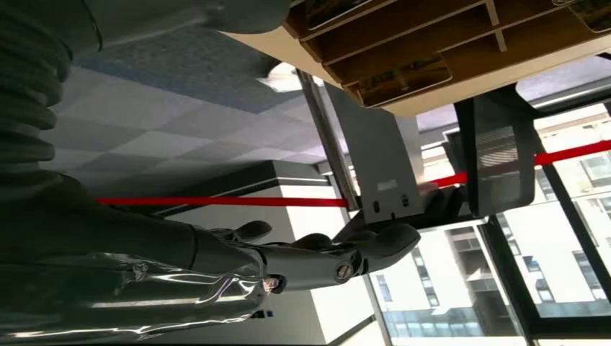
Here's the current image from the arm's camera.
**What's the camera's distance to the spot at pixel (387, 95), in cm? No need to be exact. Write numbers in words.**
twenty-one centimetres

